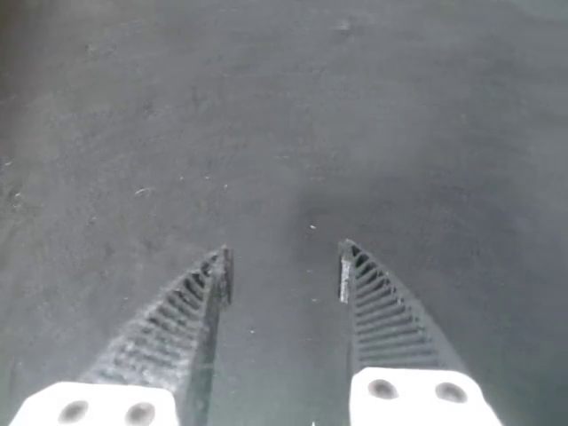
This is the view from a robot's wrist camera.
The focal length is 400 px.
From the lens, pixel (x=342, y=41) is about 6.9 inches away.
From the lens, pixel (x=258, y=390) is about 6.4 inches away.
Between pixel (x=531, y=291) and pixel (x=169, y=330), the one lying at greater depth is pixel (x=531, y=291).
Measured from the camera, pixel (x=241, y=112) is 6.8 inches away.
The z-distance from the camera to pixel (x=256, y=94) is 6.8 inches.
The z-distance from the camera to pixel (x=327, y=40) is 6.9 inches.
Measured point to point, pixel (x=169, y=330) and pixel (x=531, y=291) are 5.8 inches apart.
